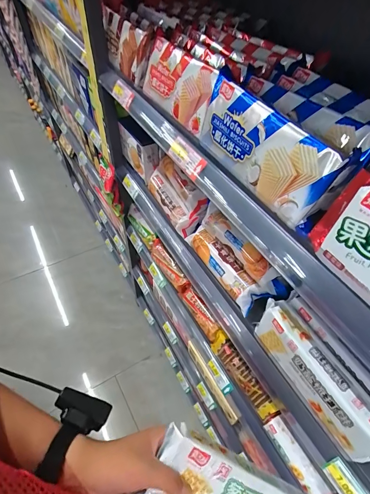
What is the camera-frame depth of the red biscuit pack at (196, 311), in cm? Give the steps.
Edges: (185, 289), (216, 336)
Physical size across the line of sight ≈ 16.3 cm
Size in the image = √((216 - 185)² + (336 - 289)²) = 56 px
Focal length ≈ 290 px
Distance from the camera = focal length · physical size / size in the image = 290 · 16.3 / 56 = 84.4 cm
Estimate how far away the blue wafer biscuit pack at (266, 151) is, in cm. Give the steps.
Edges: (212, 92), (344, 179)
Physical size across the line of sight ≈ 22.2 cm
Size in the image = √((344 - 212)² + (179 - 92)²) = 158 px
Distance from the camera = focal length · physical size / size in the image = 290 · 22.2 / 158 = 40.7 cm
